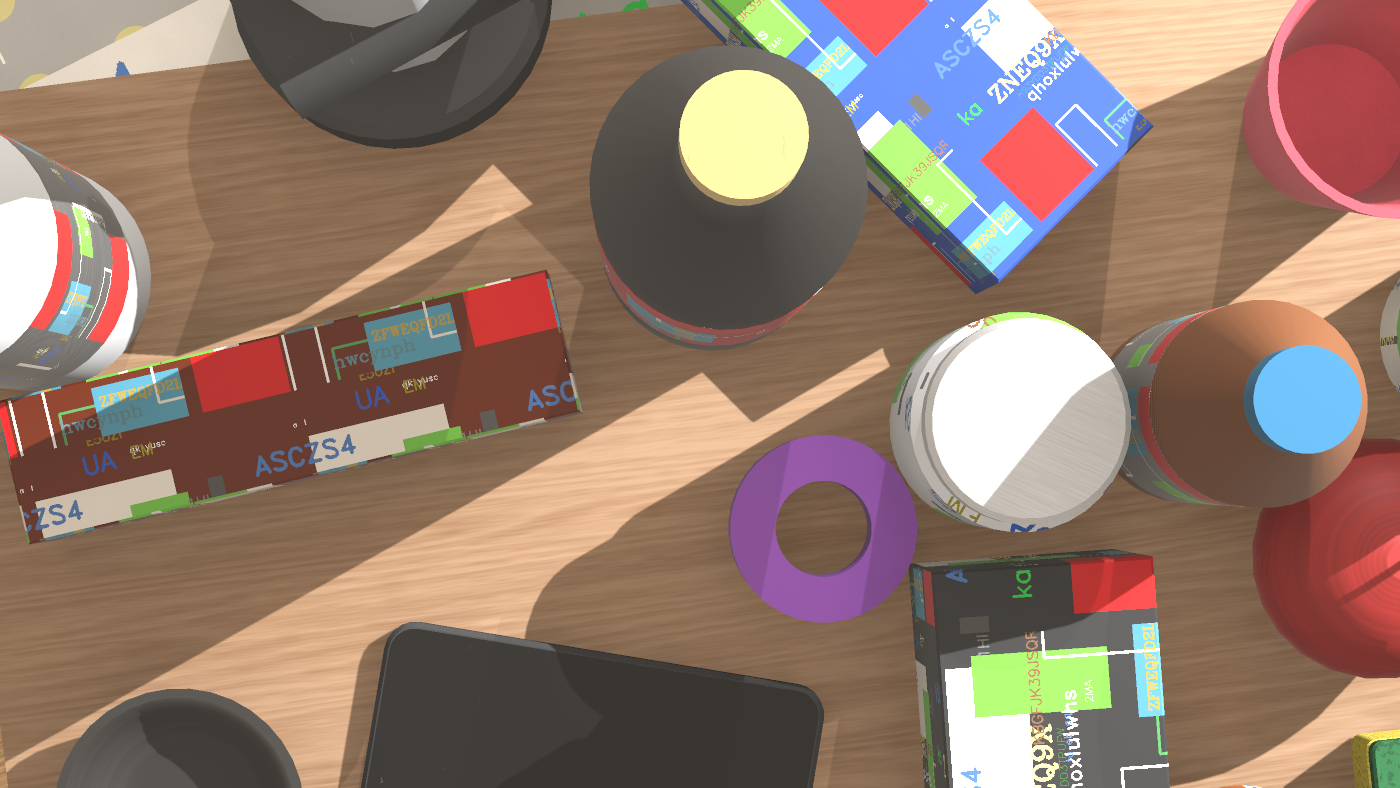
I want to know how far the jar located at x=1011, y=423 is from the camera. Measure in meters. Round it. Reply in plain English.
The distance from the camera to the jar located at x=1011, y=423 comes out to 0.85 m.
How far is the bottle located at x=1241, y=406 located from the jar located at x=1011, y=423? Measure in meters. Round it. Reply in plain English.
The jar located at x=1011, y=423 lies at a distance from the bottle located at x=1241, y=406 of about 0.08 m.
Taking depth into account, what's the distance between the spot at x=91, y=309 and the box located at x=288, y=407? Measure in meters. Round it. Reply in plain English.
Measured in 3D, the distance from the spot at x=91, y=309 to the box located at x=288, y=407 is 0.08 m.
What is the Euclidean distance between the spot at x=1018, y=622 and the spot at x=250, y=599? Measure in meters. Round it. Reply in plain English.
A string stretched from the spot at x=1018, y=622 to the spot at x=250, y=599 would measure 0.26 m.
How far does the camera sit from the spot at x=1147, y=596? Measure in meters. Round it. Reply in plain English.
Along the camera's viewing axis, the spot at x=1147, y=596 is 0.87 m out.
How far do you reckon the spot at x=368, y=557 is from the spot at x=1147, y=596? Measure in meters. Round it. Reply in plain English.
A string stretched from the spot at x=368, y=557 to the spot at x=1147, y=596 would measure 0.26 m.
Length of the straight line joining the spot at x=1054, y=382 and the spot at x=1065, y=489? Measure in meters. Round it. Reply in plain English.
The straight-line distance between the spot at x=1054, y=382 and the spot at x=1065, y=489 is 0.03 m.
